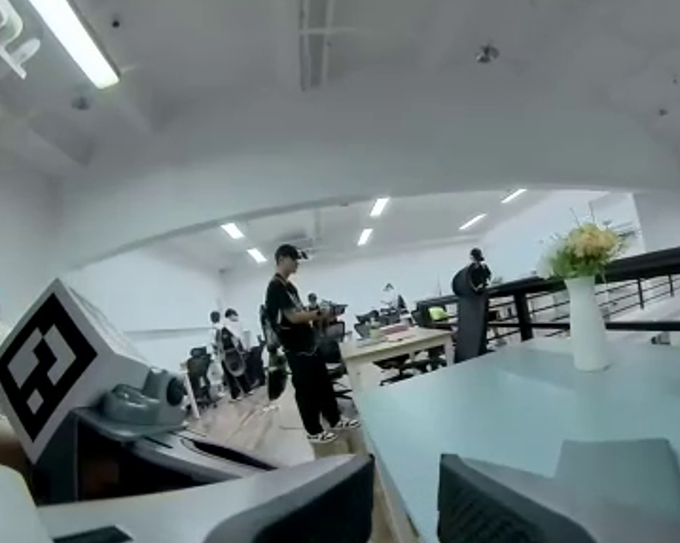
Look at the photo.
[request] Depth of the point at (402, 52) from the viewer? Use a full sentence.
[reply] The camera's distance to the point at (402, 52) comes out to 8.5 ft.
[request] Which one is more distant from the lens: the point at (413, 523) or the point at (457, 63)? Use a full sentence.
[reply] Between the point at (413, 523) and the point at (457, 63), the object deeper in the scene is the point at (457, 63).
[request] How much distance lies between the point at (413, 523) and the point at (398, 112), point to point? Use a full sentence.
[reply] The point at (413, 523) and the point at (398, 112) are 10.6 ft apart.
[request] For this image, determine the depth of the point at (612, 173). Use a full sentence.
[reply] The point at (612, 173) has a depth from the camera of 9.1 ft.
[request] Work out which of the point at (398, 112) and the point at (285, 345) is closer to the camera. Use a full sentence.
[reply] Checking the point at (398, 112) against the point at (285, 345), the one with less depth is the point at (285, 345).
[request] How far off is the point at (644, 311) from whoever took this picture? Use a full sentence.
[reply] Along the camera's viewing axis, the point at (644, 311) is 8.6 ft out.
